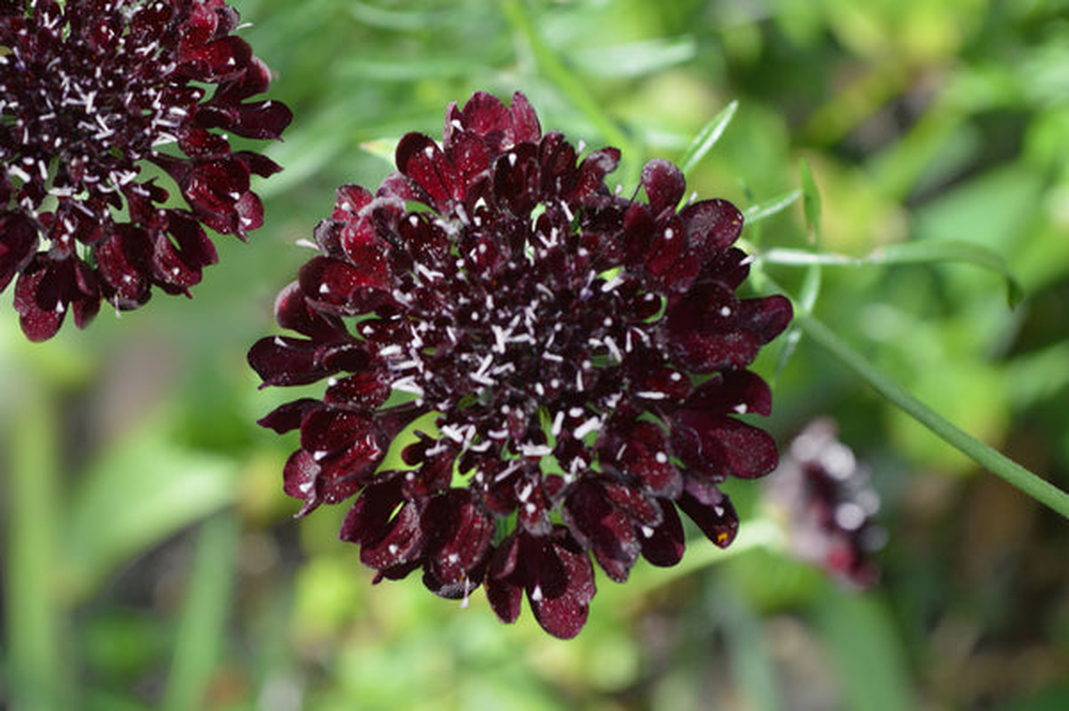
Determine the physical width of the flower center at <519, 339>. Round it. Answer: 2 centimetres
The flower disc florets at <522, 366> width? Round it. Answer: 4 centimetres
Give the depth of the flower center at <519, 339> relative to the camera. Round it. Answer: 14 centimetres
